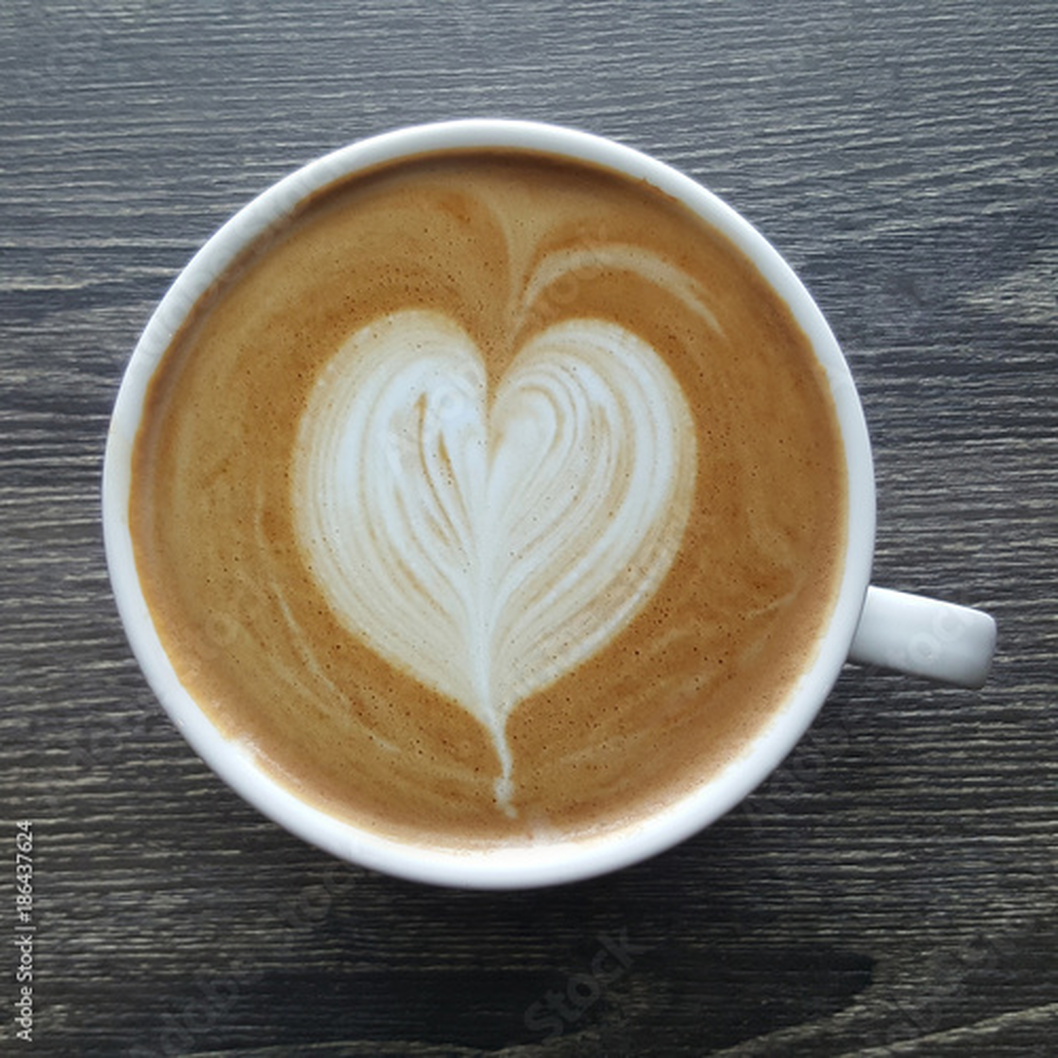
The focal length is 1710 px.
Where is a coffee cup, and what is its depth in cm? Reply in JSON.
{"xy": [498, 508], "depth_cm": 23.5}
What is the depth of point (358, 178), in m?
0.235
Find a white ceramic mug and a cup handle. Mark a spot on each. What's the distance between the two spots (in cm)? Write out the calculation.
White ceramic mug: at (841, 642), depth ≈ 23.5 cm
Cup handle: at (925, 637), depth ≈ 23.8 cm
Difference across the image ≈ 1.2 cm
Depth difference = 23.8 - 23.5 = 0.3 cm
Straight-line distance = √(difference across the image² + depth difference²) = √(1.2² + 0.3²) = 1.2 cm
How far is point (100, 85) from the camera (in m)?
0.272
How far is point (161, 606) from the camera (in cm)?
23.7
